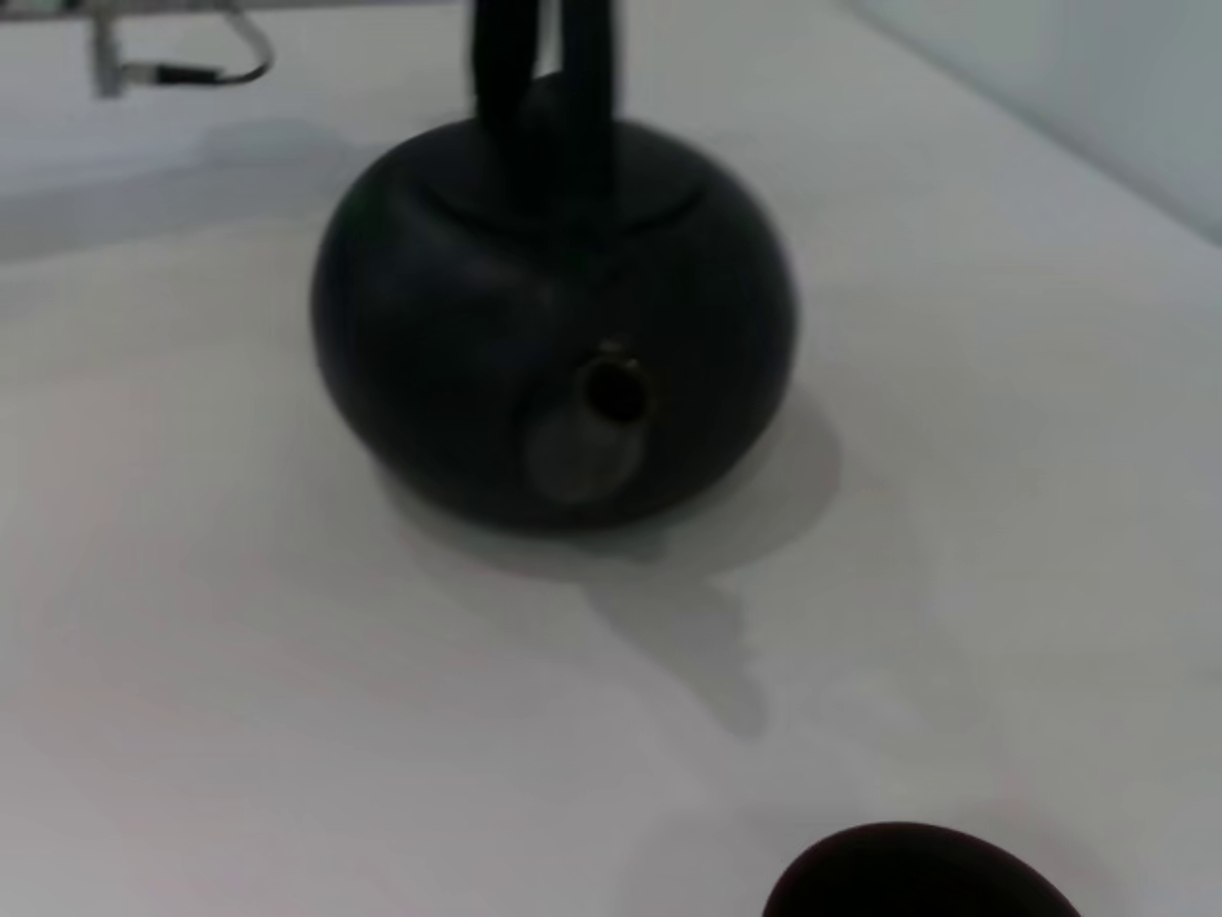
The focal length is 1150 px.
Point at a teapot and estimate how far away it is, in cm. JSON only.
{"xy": [556, 316], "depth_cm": 26.5}
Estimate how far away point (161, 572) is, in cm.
30.2
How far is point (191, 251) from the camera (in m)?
0.440
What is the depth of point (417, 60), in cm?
61.9
